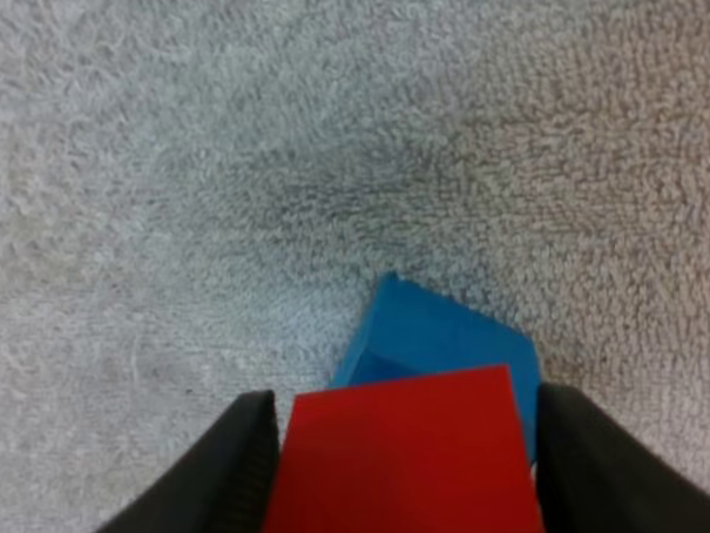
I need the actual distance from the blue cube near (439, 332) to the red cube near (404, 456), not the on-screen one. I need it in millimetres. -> 48 millimetres
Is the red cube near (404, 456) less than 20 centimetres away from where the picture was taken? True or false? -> true
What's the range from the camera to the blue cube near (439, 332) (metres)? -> 0.152 metres
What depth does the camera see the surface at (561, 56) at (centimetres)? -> 14.7 centimetres
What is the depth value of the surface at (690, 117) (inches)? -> 5.8 inches
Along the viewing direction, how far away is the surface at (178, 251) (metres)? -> 0.174 metres
